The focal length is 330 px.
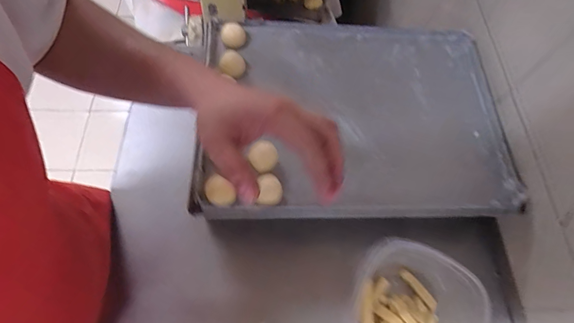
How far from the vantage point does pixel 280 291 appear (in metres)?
0.48

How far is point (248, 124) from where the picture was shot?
284 mm

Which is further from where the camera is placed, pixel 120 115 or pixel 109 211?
pixel 120 115

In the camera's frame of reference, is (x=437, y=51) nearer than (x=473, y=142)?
No

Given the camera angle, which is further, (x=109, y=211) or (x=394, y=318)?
(x=109, y=211)

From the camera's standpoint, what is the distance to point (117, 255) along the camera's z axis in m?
0.47

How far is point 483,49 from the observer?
0.58 meters

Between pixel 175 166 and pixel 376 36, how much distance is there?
0.39m

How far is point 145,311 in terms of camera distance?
0.45m

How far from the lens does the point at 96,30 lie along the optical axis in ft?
1.13

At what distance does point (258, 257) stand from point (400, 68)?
1.239 ft

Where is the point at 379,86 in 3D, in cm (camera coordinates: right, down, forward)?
(14.7, -11.9, 52.9)

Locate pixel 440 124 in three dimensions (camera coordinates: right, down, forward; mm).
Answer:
(236, -57, 508)

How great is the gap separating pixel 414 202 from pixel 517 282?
197 millimetres

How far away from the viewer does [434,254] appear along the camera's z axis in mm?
425

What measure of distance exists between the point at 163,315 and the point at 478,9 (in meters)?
0.71

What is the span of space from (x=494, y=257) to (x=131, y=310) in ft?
1.77

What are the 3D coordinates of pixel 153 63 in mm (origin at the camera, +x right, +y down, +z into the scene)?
(-132, -96, 327)

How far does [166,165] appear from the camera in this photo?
0.54m

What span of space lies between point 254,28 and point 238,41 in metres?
0.03

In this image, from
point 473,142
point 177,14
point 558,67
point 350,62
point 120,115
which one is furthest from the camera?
point 120,115

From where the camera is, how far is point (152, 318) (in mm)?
446

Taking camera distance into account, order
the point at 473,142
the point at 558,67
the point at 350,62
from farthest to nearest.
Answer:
1. the point at 350,62
2. the point at 473,142
3. the point at 558,67
